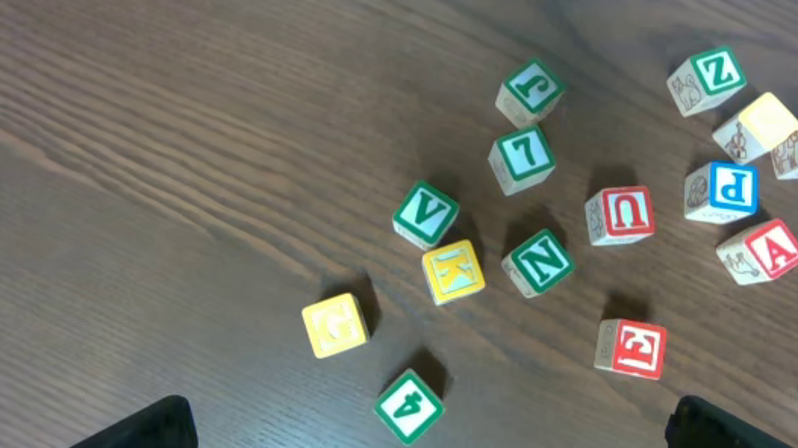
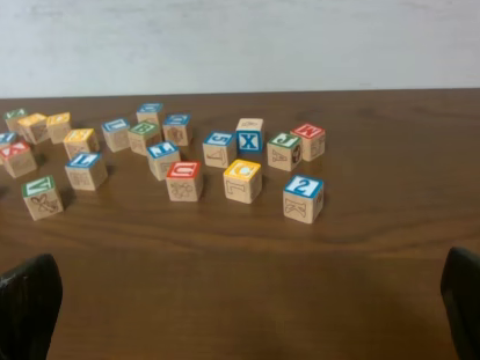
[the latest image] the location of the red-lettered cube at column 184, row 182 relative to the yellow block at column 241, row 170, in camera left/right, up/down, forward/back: 57 millimetres to the left, 12 millimetres down and 1 millimetre forward
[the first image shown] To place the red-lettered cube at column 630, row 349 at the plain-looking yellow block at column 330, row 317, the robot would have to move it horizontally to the left in the image.
